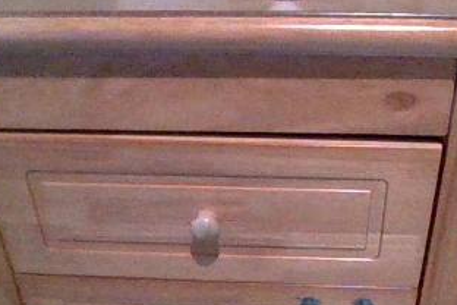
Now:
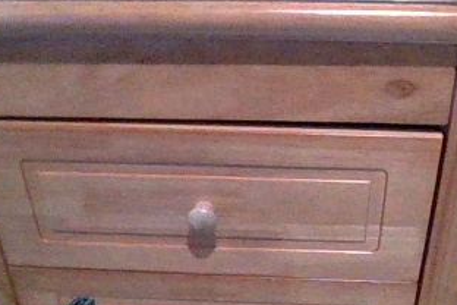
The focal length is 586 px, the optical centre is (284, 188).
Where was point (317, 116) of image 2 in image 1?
[318, 128]
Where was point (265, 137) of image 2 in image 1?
[267, 148]
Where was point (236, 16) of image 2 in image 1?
[238, 32]
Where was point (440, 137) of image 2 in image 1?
[439, 147]
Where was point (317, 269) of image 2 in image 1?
[318, 275]
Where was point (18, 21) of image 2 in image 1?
[22, 37]
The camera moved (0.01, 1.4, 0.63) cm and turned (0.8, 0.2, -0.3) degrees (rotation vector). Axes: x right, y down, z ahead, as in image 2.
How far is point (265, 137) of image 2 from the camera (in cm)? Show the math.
Match in image 1: (267, 148)
Lens distortion: small
Without the rotation = (267, 148) rotated by (-0.8, -0.2, 0.3) degrees = (265, 156)
Shift in y = 156 - 137 = 19 px
Pixels from centre = 156 - 188 = -32 px
Depth = (focal length × move down - pixels from centre × move ahead) / shift = (586 × 1.4 - (-32) × 0.63) / 19 = (820.4 - (-20.16)) / 19 = 840.56 / 19 = 44.2 cm
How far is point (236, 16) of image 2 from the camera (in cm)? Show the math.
Match in image 1: (238, 32)
Lens distortion: small
Without the rotation = (238, 32) rotated by (-0.8, -0.2, 0.3) degrees = (237, 40)
Shift in y = 40 - 16 = 24 px
Pixels from centre = 40 - 188 = -148 px
Depth = (focal length × move down - pixels from centre × move ahead) / shift = (586 × 1.4 - (-148) × 0.63) / 24 = (820.4 - (-93.24)) / 24 = 913.64 / 24 = 38.1 cm
